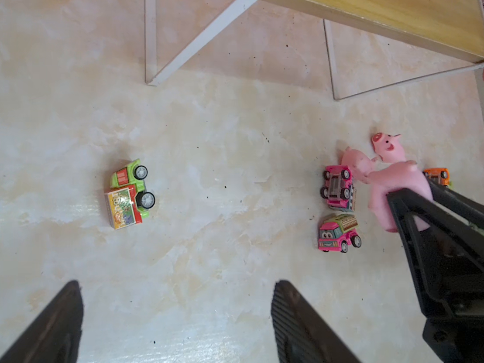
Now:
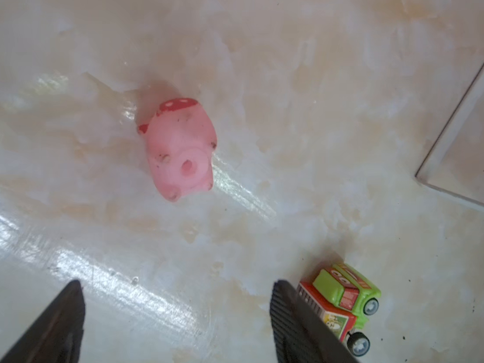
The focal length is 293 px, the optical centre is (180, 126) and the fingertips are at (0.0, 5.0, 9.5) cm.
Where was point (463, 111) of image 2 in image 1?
[150, 30]
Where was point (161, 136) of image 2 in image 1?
out of view
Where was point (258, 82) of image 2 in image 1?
out of view
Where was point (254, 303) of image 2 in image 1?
[75, 226]
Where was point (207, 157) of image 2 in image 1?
out of view
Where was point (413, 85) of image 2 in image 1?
[101, 33]
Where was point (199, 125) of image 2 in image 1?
out of view
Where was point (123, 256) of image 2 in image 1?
out of view
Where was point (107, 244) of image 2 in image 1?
out of view
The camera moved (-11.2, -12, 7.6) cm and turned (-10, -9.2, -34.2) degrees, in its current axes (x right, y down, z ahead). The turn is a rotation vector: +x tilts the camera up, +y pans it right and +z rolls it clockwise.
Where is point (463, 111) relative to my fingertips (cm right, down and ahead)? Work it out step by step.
In image 1: (150, 30)
Lens distortion: small
Without the rotation = (150, 30) rotated by (10, 9.2, 34.2) degrees = (274, -15)
Parallax in x = 274 - 463 = -189 px
Pixels from centre = 274 - 180 = 94 px
Depth = (focal length * move right - pixels from centre * move ahead) / parallax = (293 * (-11.2) - 94 * 7.6) / (-189) = (-3281.6 - 714.4) / (-189) = -3996 / (-189) = 21.1 cm
Right of the camera = (x - centre x) * depth / focal length = (463 - 180) * 21.1 / 293 = 20.4 cm
Down from the camera = (y - centre y) * depth / focal length = (111 - 126) * 21.1 / 293 = -1.1 cm
Offset = (right, down, depth) - fingertips = (20.4, -1.1, 21.1) - (0.0, 5.0, 9.5) = (20.4, -6.1, 11.6) cm
Between the fingers? no
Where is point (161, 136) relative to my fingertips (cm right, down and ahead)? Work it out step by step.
In image 1: out of view, so can't triangulate
Depth: about 12.2 cm
Right of the camera = (x - centre x) * depth / focal length = (161 - 180) * 12.2 / 293 = -0.8 cm
Down from the camera = (y - centre y) * depth / focal length = (136 - 126) * 12.2 / 293 = 0.4 cm
Offset = (right, down, depth) - fingertips = (-0.8, 0.4, 12.2) - (0.0, 5.0, 9.5) = (-0.8, -4.6, 2.7) cm
Between the fingers? no
